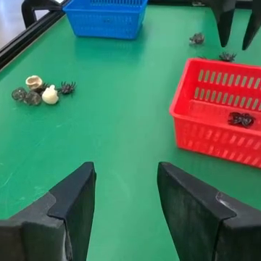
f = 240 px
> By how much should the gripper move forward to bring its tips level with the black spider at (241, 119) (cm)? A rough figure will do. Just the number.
17
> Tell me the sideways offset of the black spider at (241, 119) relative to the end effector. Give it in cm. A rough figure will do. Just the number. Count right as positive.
15
